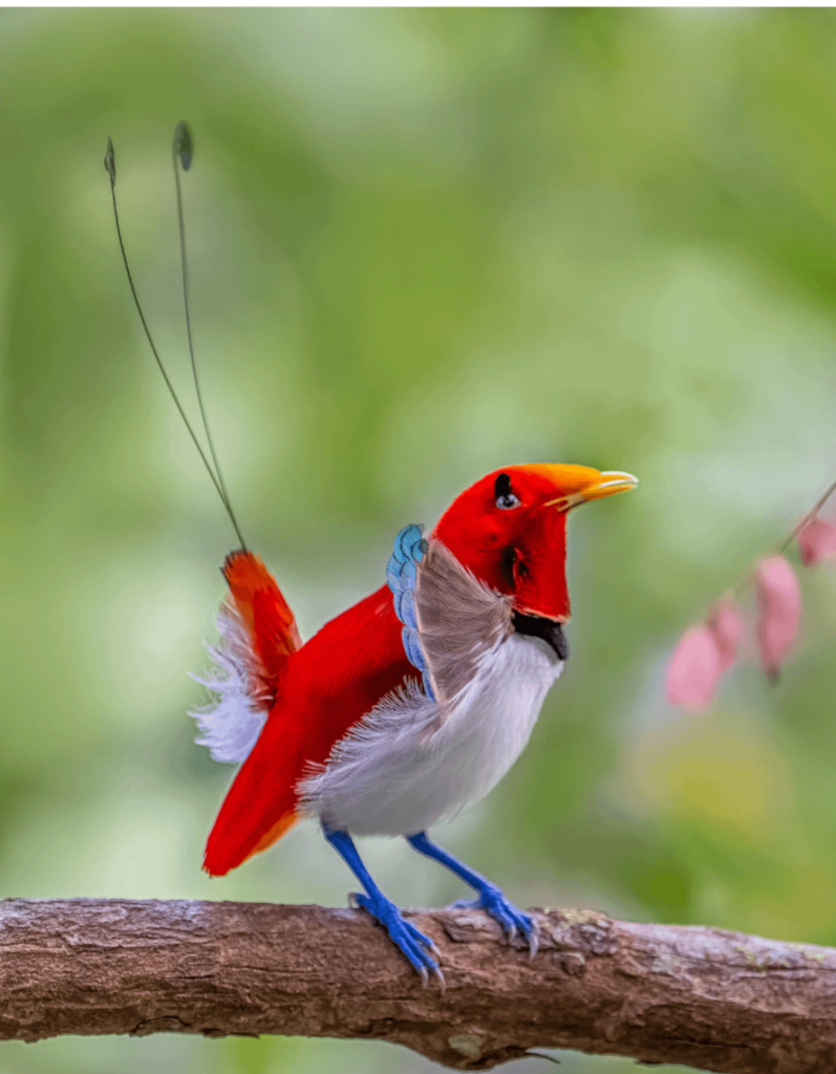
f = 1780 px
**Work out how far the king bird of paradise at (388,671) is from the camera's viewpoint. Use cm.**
~45.1 centimetres.

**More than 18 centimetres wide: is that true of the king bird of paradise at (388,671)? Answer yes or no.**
No.

